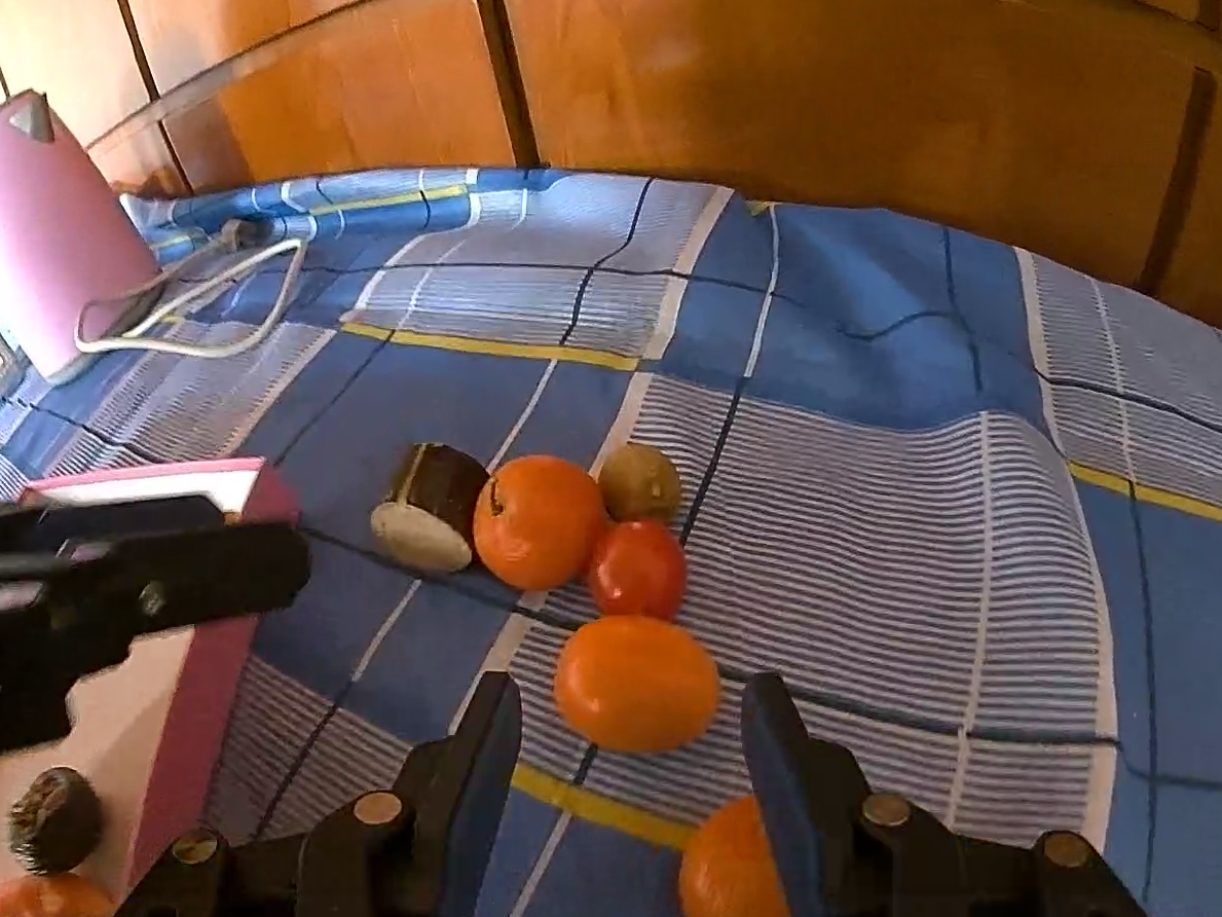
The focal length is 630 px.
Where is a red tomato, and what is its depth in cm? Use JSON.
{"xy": [640, 570], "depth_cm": 16.4}
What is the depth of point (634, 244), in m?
0.277
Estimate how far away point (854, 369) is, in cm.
22.5
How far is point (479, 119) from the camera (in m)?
0.330
